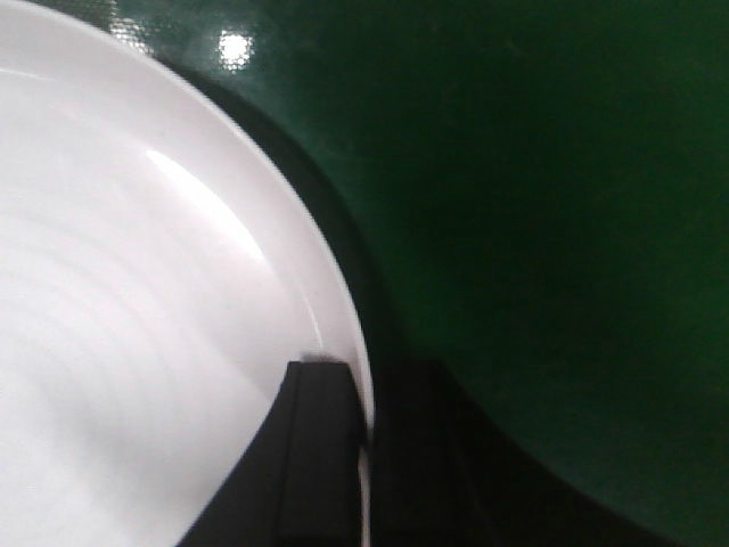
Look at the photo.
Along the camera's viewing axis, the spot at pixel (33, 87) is 0.119 m out.
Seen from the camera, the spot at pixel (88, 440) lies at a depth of 0.150 m.
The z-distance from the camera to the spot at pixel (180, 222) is 0.136 m.
